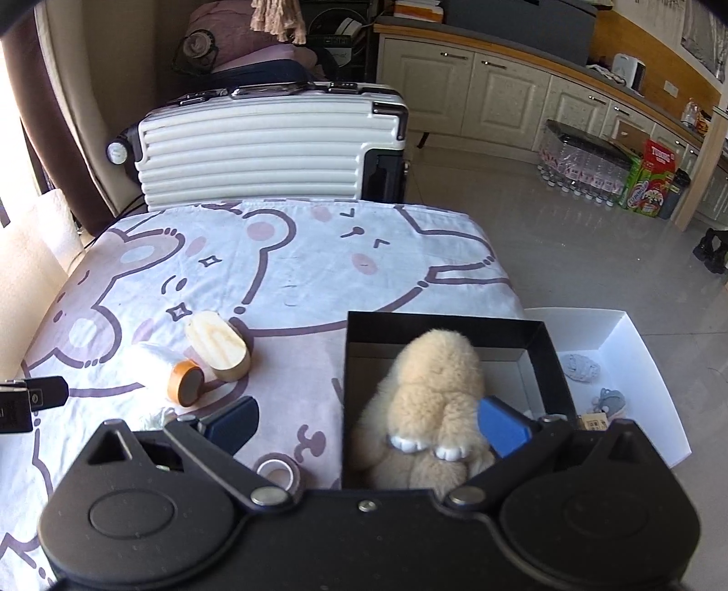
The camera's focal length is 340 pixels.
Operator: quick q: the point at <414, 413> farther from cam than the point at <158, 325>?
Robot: No.
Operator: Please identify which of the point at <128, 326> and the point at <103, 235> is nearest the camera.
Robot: point at <128, 326>
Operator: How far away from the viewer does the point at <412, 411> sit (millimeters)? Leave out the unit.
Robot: 225
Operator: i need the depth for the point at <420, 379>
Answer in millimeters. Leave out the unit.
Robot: 237
